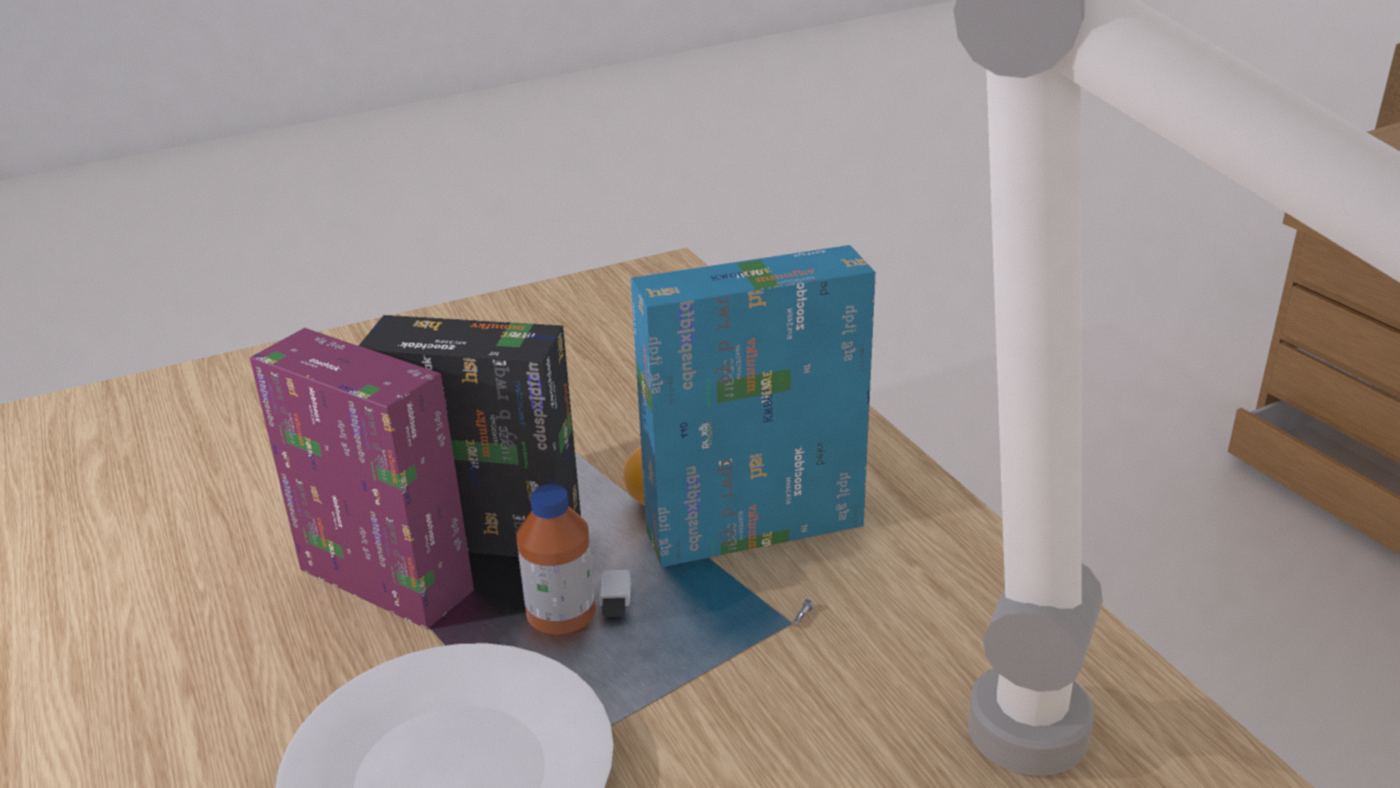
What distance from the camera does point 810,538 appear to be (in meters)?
1.204

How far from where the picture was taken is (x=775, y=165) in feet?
12.392

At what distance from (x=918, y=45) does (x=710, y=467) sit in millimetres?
3957

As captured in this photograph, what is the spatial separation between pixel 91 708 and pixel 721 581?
52.8cm

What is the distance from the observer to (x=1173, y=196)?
11.483 feet

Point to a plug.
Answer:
(614, 592)

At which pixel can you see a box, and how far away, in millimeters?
(753,400), 1108 millimeters

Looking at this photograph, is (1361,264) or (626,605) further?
(1361,264)

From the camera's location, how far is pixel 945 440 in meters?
2.511

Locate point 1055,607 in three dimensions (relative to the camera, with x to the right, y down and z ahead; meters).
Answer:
(0.245, 0.147, 0.892)

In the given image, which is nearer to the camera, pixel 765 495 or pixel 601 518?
pixel 765 495

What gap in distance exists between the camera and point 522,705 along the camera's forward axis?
1.017m

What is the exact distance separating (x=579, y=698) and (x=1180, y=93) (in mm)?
621

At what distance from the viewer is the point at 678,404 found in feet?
3.570

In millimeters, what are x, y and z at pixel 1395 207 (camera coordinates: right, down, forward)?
(338, -91, 628)

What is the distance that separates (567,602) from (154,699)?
1.118 feet

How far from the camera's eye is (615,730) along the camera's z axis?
1004 mm

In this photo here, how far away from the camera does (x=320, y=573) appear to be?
1164mm

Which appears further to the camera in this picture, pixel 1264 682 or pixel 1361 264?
pixel 1361 264
